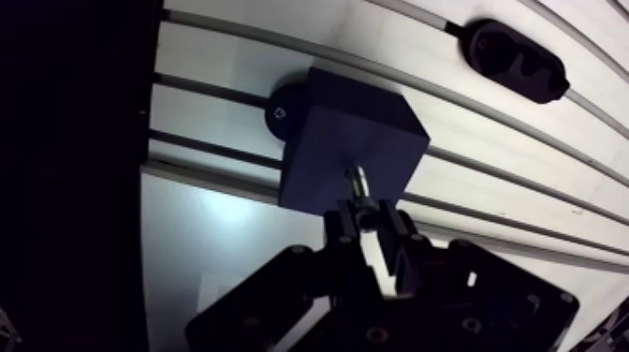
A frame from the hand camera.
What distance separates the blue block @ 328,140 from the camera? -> It's roughly 204 mm from the lens.
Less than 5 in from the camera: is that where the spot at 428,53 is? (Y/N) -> N.
